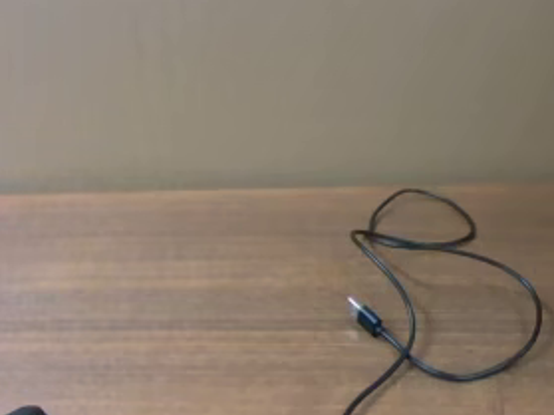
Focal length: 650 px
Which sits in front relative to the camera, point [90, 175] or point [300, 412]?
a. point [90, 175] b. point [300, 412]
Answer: b
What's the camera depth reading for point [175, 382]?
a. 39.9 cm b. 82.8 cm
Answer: a
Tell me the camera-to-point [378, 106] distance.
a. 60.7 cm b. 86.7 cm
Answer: a
